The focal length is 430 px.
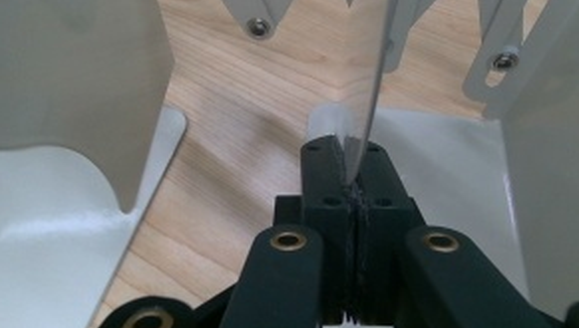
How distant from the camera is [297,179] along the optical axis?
177 millimetres

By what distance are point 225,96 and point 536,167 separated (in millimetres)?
134

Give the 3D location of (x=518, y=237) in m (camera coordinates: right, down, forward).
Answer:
(0.088, 0.028, 0.163)

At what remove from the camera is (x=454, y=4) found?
0.770ft

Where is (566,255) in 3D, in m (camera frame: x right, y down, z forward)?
(0.084, 0.028, 0.128)

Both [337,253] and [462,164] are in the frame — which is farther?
[462,164]

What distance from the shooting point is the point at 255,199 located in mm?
173

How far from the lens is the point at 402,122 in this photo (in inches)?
7.53

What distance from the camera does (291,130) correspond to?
191 mm

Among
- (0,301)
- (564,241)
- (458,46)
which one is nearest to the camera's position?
(564,241)

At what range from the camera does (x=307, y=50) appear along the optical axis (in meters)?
0.22

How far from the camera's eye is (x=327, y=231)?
0.07 meters

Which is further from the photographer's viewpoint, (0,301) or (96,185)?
(96,185)

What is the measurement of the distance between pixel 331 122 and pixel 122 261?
0.335ft

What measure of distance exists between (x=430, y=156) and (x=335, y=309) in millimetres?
119

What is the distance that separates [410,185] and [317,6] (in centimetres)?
11.7

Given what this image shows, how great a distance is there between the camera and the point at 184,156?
18.4 centimetres
